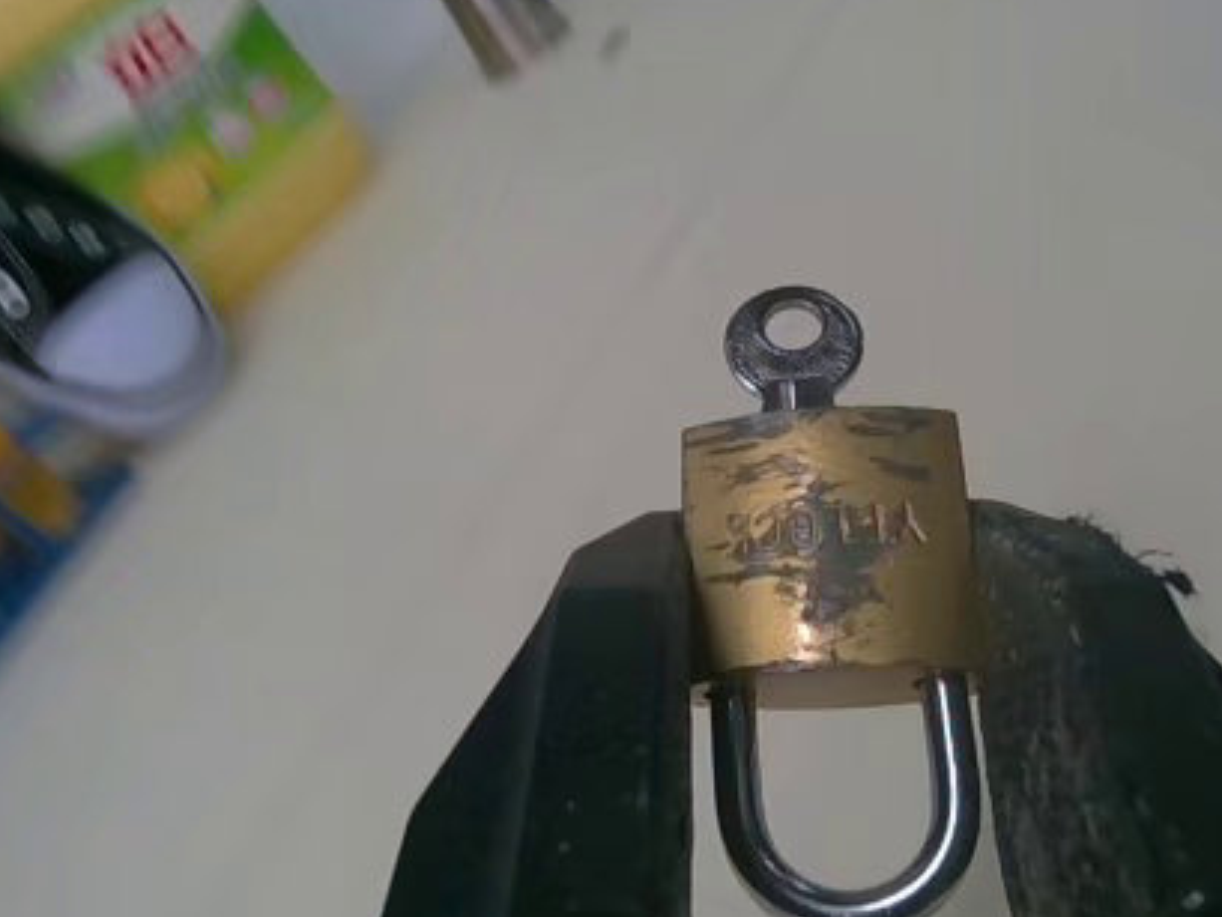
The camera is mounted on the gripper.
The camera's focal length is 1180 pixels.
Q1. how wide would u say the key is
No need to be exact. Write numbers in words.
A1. twelve millimetres

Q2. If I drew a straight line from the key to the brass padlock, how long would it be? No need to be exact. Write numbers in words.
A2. twenty-one millimetres

